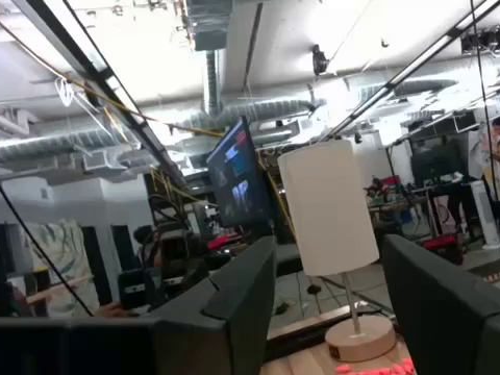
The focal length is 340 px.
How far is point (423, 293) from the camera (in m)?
0.080
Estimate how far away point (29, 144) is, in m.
4.167
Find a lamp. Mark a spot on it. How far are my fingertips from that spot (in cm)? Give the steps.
Where the fingertips would meet: pixel (334, 247), depth ≈ 10.9 cm
Lamp: pixel (319, 168), depth ≈ 64.2 cm
Ahead = object depth − fingertip depth = 64.2 − 10.9 = 53.3 cm
Right of the fingertips ≈ 2.3 cm
Down from the fingertips ≈ -5.9 cm
Total distance = √(ahead² + right² + down²) = √(53.3² + 2.3² + (-5.9)²) = 53.7 cm
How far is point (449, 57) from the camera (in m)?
5.277
